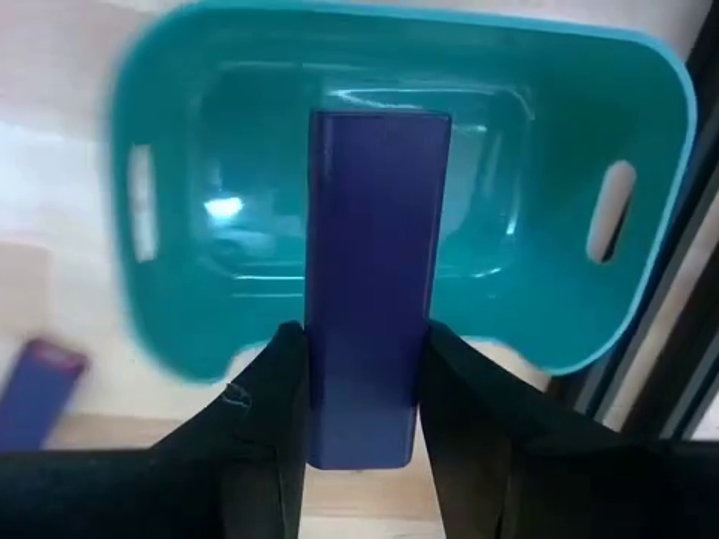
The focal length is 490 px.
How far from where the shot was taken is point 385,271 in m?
0.092

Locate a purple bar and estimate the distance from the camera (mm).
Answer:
(369, 285), 93 mm

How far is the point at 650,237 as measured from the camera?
0.513 feet

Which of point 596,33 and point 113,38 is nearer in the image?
point 596,33

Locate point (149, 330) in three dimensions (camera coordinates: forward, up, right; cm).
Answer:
(14.4, -1.9, -6.4)

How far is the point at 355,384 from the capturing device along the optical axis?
9.9 centimetres

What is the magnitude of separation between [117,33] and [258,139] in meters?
0.057

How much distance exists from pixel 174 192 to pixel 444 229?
0.104m

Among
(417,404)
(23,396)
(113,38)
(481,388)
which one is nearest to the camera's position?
(481,388)

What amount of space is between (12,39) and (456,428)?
0.578 feet

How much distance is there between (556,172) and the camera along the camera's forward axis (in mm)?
194

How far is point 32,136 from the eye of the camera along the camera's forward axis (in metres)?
0.160

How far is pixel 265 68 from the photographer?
0.163 metres

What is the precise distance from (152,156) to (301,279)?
7.1cm

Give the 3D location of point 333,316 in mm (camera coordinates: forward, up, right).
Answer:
(93, -9, -5)

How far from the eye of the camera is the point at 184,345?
0.152 m

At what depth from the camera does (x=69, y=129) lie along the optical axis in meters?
0.162

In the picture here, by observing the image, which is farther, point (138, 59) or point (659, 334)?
point (659, 334)
